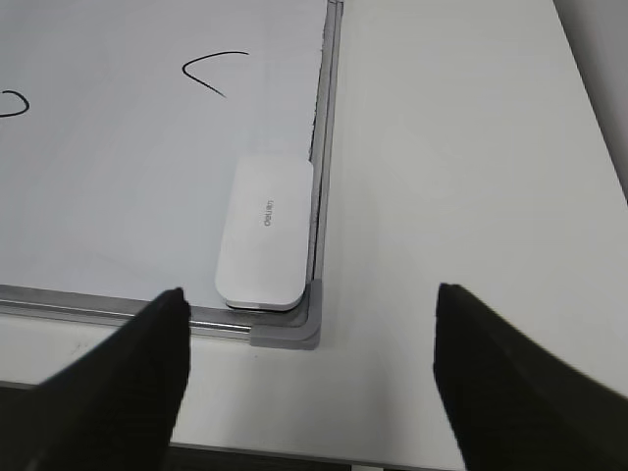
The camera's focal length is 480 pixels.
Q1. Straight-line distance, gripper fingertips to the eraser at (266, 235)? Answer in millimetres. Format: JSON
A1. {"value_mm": 219}

